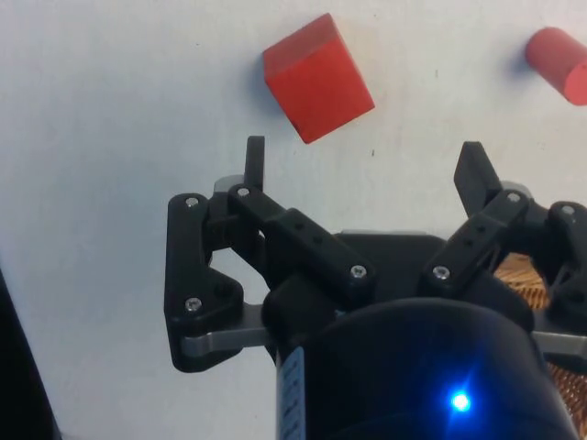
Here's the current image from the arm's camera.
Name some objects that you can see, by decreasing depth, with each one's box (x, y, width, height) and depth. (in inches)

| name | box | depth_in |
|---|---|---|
| brown wicker basket | [496, 255, 91, 182] | 18.3 |
| red cylinder | [526, 28, 61, 77] | 13.1 |
| red cube | [263, 14, 111, 129] | 12.4 |

